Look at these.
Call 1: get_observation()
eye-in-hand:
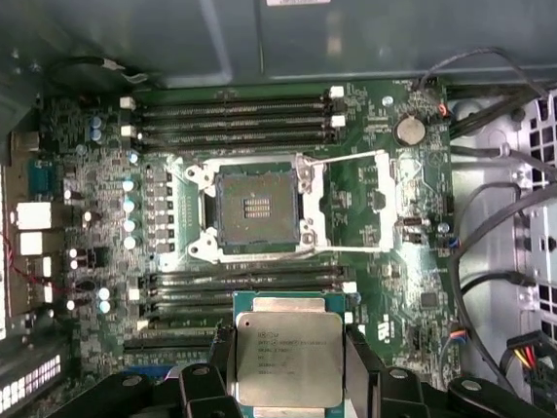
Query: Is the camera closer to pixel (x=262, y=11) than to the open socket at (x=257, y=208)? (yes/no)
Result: Yes.
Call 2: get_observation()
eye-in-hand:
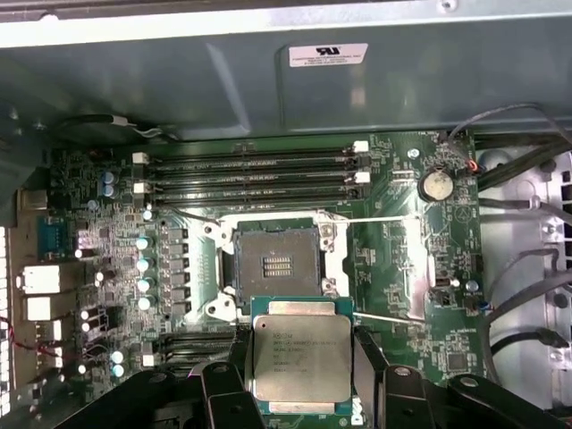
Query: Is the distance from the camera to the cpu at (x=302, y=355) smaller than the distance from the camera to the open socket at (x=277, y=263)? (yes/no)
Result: Yes.
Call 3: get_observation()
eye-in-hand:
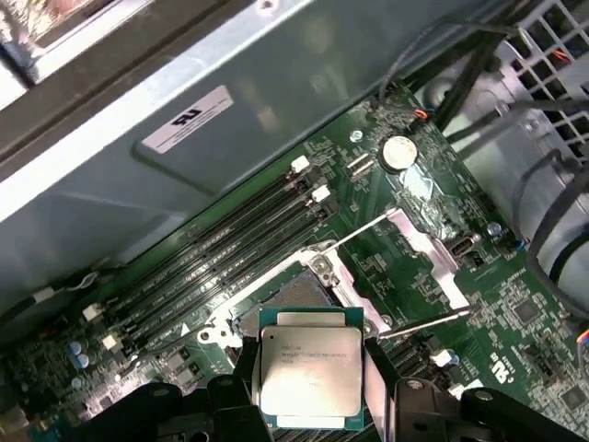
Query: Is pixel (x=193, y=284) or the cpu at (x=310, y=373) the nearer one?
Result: Checking pixel (x=193, y=284) against the cpu at (x=310, y=373), the one with less depth is the cpu at (x=310, y=373).
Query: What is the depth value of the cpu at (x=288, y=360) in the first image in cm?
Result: The depth of the cpu at (x=288, y=360) in the first image is 15.1 centimeters.
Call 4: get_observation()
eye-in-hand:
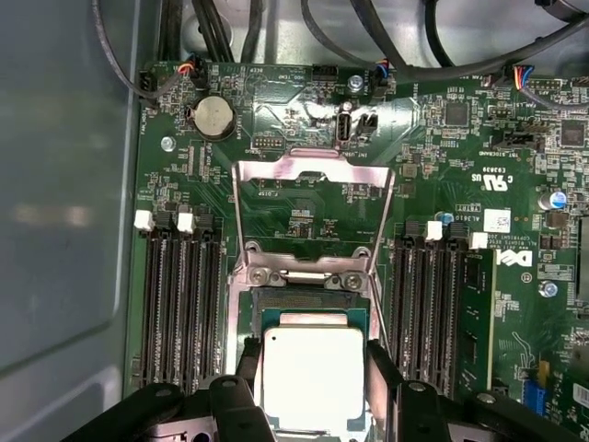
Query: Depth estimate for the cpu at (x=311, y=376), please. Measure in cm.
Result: The cpu at (x=311, y=376) sits 14.9 centimeters from the camera.
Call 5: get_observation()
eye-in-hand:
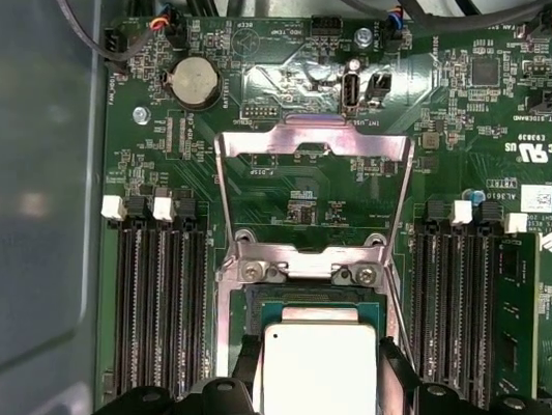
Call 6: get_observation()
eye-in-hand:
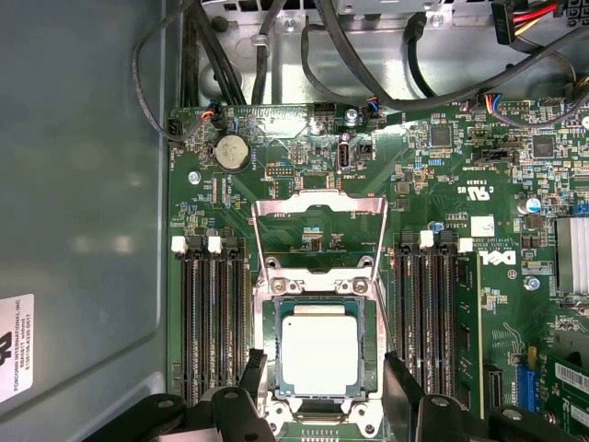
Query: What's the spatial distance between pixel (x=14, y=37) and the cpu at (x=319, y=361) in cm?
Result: The vector from pixel (x=14, y=37) to the cpu at (x=319, y=361) has a length of 19.4 centimeters.
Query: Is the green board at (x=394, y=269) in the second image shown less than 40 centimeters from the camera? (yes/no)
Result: Yes.
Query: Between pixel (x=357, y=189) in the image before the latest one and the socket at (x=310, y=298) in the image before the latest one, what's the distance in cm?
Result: The segment joining pixel (x=357, y=189) in the image before the latest one and the socket at (x=310, y=298) in the image before the latest one has a length of 5.0 centimeters.
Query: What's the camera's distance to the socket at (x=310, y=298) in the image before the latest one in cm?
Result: In camera coordinates, the socket at (x=310, y=298) in the image before the latest one has a depth of 16.0 centimeters.
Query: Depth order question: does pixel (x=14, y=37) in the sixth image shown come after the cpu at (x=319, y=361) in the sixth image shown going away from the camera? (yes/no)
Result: No.
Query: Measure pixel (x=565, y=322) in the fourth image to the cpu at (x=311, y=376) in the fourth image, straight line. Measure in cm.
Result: The distance of pixel (x=565, y=322) in the fourth image from the cpu at (x=311, y=376) in the fourth image is about 13.4 centimeters.
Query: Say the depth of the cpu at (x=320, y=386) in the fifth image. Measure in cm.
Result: Relative to the camera, the cpu at (x=320, y=386) in the fifth image sits at a depth of 14.8 centimeters.
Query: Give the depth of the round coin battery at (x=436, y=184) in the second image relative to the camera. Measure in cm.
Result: Looking through the camera, the round coin battery at (x=436, y=184) in the second image is about 24.3 centimeters away.
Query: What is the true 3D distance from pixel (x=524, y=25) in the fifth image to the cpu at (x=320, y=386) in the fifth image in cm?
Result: The actual distance between pixel (x=524, y=25) in the fifth image and the cpu at (x=320, y=386) in the fifth image is close to 17.0 centimeters.
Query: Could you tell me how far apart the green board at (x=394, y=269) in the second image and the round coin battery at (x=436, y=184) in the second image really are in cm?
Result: The Euclidean distance from the green board at (x=394, y=269) in the second image to the round coin battery at (x=436, y=184) in the second image measures 6.5 centimeters.
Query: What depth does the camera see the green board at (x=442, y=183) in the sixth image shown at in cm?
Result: The depth of the green board at (x=442, y=183) in the sixth image shown is 21.5 centimeters.
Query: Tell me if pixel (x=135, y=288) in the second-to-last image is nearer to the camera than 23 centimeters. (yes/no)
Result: Yes.
